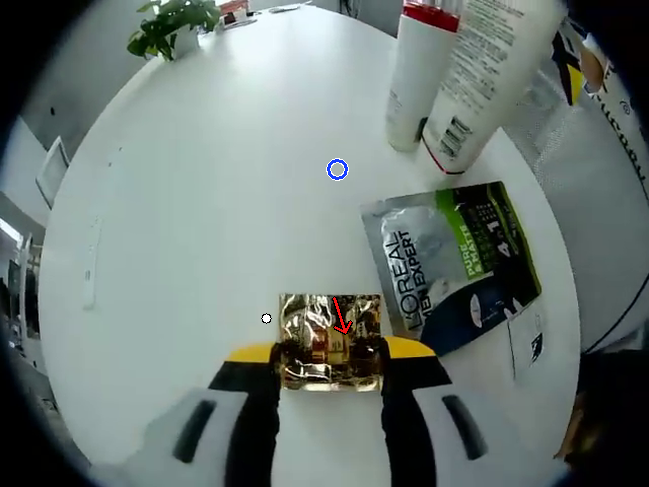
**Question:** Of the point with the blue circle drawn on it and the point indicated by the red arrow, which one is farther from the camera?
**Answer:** The point with the blue circle drawn on it

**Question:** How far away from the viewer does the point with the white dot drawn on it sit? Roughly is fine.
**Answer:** 127 mm

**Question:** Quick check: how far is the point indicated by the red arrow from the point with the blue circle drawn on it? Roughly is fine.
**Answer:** 119 mm

